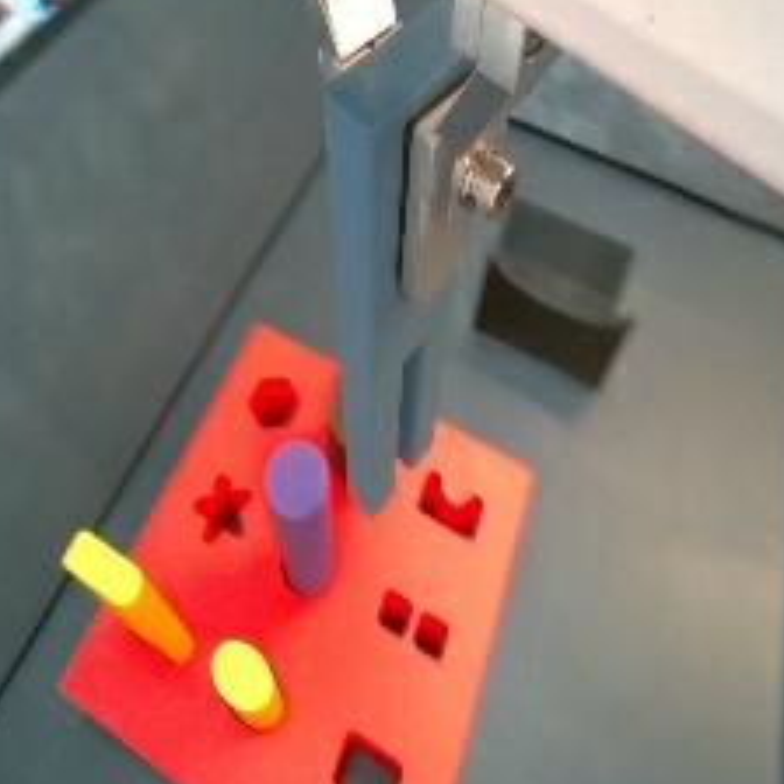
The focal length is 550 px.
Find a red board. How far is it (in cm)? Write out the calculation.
Location: (390, 659)
Edge pixels: (153, 519), (477, 692)
Apparent span = sqrt((477 - 153)**2 + (692 - 519)**2) = 367 px
Actual span ~ 22.8 cm
Depth = focal length * actual span / apparent span = 550 * 22.8 / 367 = 34.2 cm
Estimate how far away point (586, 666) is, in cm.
38.4
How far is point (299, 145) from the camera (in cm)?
57.7
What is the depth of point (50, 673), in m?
0.378
